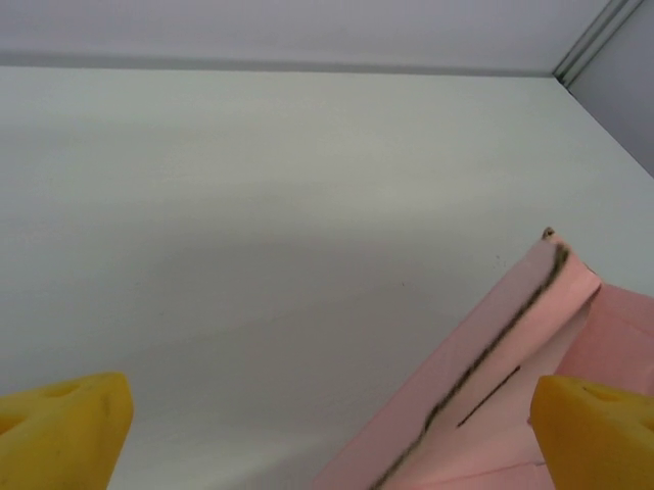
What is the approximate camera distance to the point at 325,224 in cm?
33.2

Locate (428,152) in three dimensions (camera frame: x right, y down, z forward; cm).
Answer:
(11.2, -9.9, 42.8)

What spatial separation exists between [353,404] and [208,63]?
370 millimetres

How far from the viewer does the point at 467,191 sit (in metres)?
0.41

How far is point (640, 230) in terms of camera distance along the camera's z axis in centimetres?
46.0

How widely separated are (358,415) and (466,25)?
0.50 meters

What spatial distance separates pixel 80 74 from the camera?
13.73 inches

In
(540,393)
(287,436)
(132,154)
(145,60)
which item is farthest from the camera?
(145,60)

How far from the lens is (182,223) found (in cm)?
29.4

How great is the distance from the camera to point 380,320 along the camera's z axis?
0.969 ft

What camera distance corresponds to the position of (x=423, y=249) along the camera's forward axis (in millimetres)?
347

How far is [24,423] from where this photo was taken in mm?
68

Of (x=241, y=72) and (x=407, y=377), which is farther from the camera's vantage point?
(x=241, y=72)

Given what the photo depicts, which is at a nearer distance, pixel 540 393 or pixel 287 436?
pixel 540 393

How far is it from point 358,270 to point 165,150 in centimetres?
18.5

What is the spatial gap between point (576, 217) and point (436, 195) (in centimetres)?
17.5

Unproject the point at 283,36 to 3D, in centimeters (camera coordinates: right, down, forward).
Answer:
(-4.4, -22.9, 43.6)
